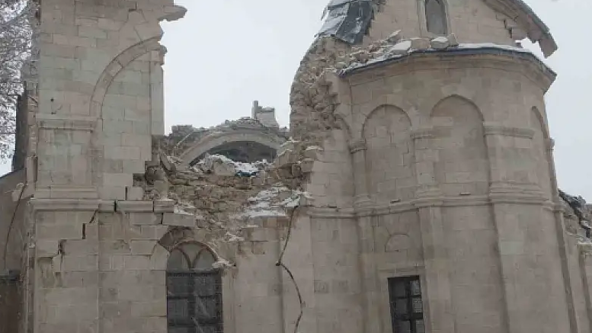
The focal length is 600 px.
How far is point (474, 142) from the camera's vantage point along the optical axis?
39.6 feet

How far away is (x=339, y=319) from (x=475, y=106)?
5044 mm

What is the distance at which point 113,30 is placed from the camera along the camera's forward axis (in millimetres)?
10535

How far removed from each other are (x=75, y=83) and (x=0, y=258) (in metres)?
6.73

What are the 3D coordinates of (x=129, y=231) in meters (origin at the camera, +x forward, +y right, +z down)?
(9.85, -2.74, 1.07)

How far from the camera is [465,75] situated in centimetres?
1228

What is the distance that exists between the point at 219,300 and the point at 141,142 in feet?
10.1

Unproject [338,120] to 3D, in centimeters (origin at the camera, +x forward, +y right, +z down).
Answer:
(1283, 91, -98)

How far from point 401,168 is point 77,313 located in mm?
6610

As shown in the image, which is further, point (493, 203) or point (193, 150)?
point (193, 150)

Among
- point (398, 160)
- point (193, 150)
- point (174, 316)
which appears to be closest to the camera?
point (174, 316)

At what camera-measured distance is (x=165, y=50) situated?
10.9 m

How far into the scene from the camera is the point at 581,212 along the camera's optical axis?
15.8 meters

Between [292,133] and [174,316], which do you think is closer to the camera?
[174,316]

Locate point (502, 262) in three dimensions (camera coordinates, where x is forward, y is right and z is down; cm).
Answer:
(1133, 389, 181)

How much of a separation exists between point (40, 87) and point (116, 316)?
3.92 meters

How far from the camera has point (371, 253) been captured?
1204 centimetres

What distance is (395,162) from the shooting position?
12.2 metres

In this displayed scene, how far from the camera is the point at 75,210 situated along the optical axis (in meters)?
9.50

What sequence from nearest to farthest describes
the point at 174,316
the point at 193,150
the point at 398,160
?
the point at 174,316 → the point at 398,160 → the point at 193,150

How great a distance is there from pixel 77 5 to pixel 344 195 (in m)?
6.17

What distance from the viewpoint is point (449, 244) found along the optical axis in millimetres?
11487

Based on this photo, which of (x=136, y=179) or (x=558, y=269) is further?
(x=558, y=269)
